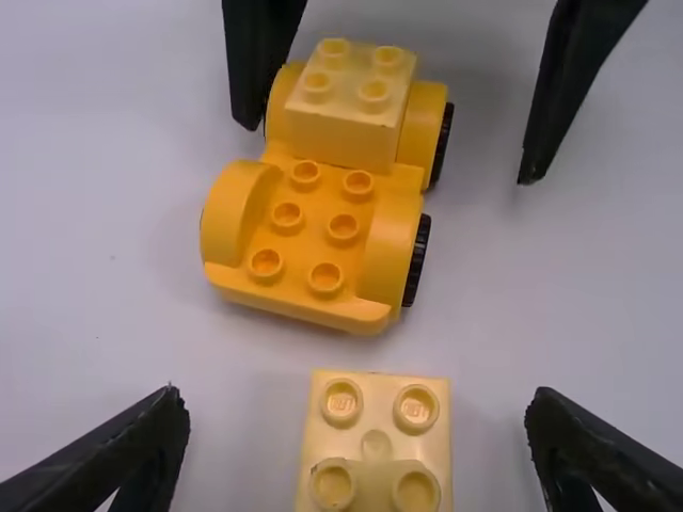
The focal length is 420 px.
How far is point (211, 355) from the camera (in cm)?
12.0
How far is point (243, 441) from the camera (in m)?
0.108
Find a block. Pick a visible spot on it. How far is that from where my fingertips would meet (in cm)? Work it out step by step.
Where the fingertips would meet: pixel (352, 411), depth ≈ 9.5 cm
Block: pixel (376, 452), depth ≈ 8.5 cm
Ahead = object depth - fingertip depth = 8.5 - 9.5 = -1.0 cm
Right of the fingertips ≈ 0.5 cm
Down from the fingertips ≈ 0.5 cm
Distance = √(ahead² + right² + down²) = √((-1.0)² + 0.5² + 0.5²) = 1.2 cm
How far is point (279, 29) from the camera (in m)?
0.147
